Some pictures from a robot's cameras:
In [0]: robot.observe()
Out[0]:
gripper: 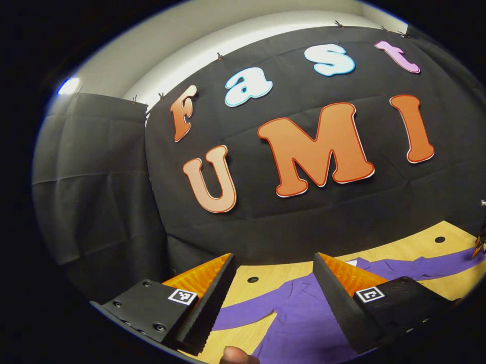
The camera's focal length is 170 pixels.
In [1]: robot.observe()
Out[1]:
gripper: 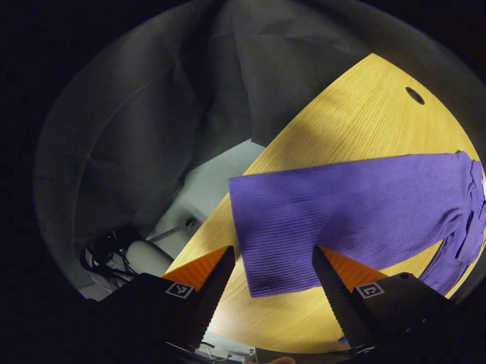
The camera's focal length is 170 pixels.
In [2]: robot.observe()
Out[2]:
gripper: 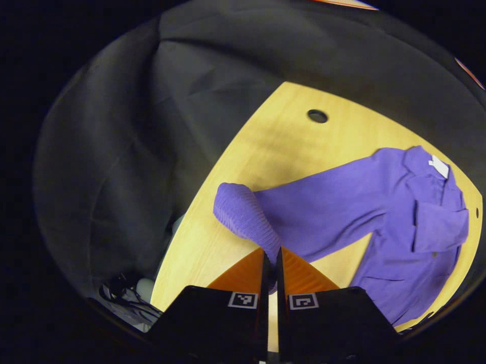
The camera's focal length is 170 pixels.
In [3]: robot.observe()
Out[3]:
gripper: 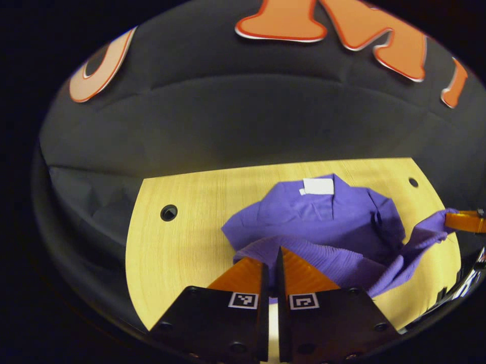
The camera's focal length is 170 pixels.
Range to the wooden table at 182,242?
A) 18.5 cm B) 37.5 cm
B) 37.5 cm

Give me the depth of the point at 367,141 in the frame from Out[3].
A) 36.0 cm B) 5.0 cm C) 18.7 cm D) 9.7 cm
A) 36.0 cm

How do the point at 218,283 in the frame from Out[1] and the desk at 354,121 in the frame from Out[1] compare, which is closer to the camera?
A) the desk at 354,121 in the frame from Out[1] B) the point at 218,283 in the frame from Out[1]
B) the point at 218,283 in the frame from Out[1]

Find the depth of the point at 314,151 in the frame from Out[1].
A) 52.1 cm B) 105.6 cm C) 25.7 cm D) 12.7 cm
D) 12.7 cm

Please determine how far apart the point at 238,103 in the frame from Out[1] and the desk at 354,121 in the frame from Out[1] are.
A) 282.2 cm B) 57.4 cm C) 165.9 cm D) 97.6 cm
B) 57.4 cm

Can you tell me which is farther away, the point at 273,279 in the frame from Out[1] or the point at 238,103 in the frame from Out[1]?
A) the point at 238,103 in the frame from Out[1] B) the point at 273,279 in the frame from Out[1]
A) the point at 238,103 in the frame from Out[1]

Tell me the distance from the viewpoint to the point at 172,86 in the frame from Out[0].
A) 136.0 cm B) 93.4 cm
B) 93.4 cm

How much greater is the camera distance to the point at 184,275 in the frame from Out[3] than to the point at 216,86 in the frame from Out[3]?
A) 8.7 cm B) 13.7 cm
A) 8.7 cm

